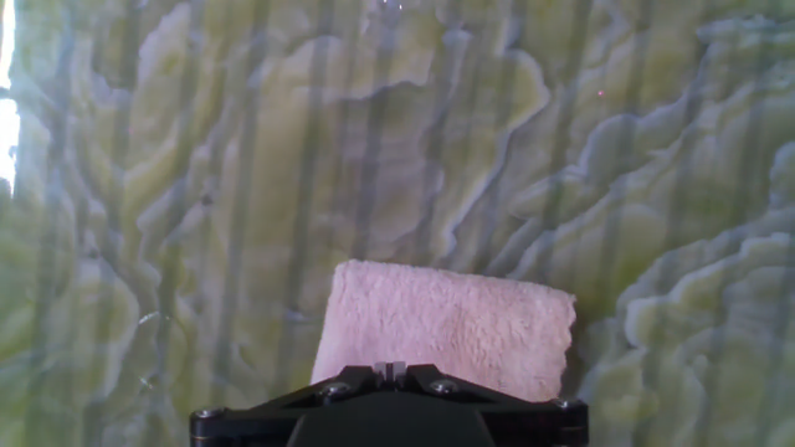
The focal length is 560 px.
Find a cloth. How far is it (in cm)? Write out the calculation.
Location: (470, 323)
Opposite edges: (324, 321), (570, 341)
Apparent size = sqrt((570 - 324)^2 + (341 - 321)^2) = 247 px
True size ≈ 13.5 cm
Distance = focal length * true size / apparent size = 560 * 13.5 / 247 = 30.6 cm
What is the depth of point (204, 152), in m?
0.357
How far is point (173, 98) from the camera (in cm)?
35.5
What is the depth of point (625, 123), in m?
0.357
